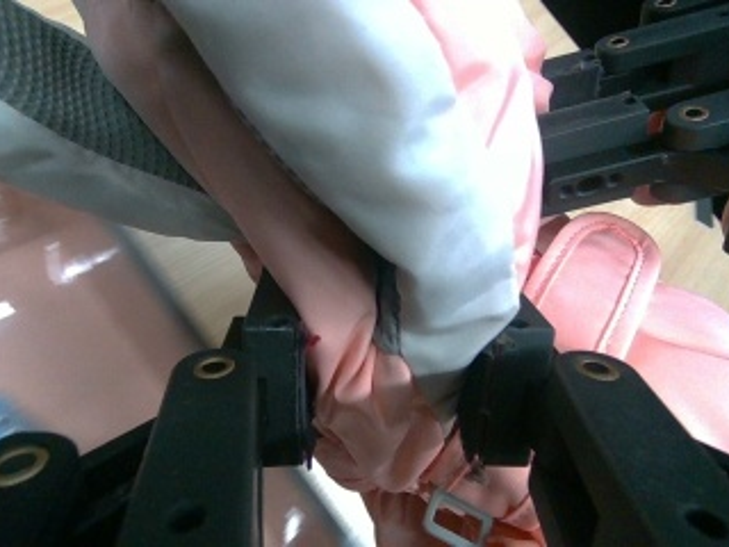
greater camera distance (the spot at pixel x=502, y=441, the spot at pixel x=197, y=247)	the spot at pixel x=197, y=247
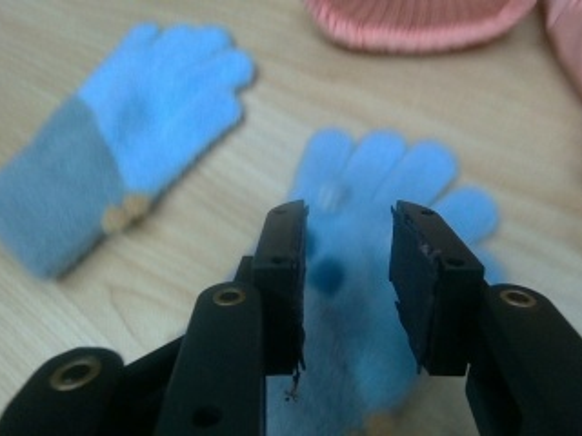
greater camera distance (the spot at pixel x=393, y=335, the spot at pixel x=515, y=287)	the spot at pixel x=393, y=335
